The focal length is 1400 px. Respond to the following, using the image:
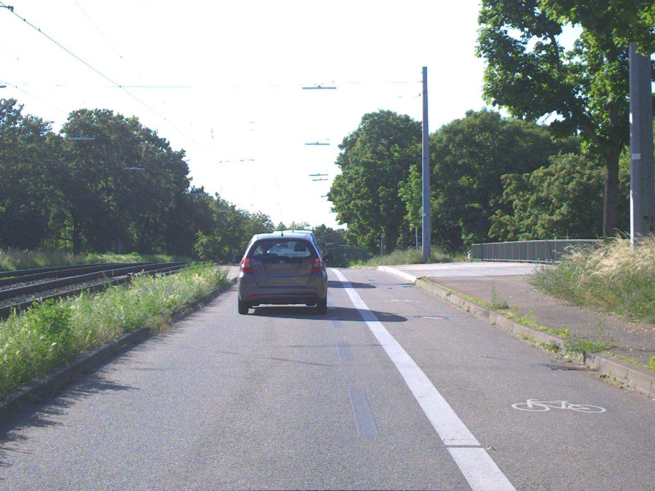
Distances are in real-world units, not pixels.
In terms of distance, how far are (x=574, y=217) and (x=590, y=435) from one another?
5893 cm

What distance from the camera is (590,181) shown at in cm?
6827

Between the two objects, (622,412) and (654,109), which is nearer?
(622,412)

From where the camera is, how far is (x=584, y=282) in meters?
28.8

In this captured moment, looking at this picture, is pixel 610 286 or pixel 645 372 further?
pixel 610 286

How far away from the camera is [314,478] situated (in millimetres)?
8608

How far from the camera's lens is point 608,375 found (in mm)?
15481

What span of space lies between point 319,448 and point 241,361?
6590 mm

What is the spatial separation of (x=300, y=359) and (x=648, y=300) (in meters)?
6.86

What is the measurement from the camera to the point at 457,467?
9.08 m

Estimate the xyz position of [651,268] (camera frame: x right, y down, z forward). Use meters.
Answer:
(5.61, 0.39, 24.28)

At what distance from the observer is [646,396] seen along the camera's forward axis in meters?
13.5

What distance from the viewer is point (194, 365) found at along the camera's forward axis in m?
15.8

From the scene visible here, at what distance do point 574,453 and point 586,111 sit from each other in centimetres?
2033

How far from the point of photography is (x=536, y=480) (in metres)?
8.61

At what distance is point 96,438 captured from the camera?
10345 millimetres

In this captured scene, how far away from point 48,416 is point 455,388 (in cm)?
418

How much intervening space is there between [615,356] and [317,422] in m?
5.85

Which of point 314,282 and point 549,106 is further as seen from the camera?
point 549,106

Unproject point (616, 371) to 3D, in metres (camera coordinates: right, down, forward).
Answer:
(3.12, 1.35, 15.14)

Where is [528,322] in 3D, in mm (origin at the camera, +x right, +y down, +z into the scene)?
(3213, 1225, 22423)

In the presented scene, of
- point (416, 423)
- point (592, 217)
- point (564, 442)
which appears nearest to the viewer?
point (564, 442)

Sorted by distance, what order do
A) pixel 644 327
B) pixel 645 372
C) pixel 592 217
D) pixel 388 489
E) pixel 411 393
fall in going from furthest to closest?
pixel 592 217
pixel 644 327
pixel 645 372
pixel 411 393
pixel 388 489
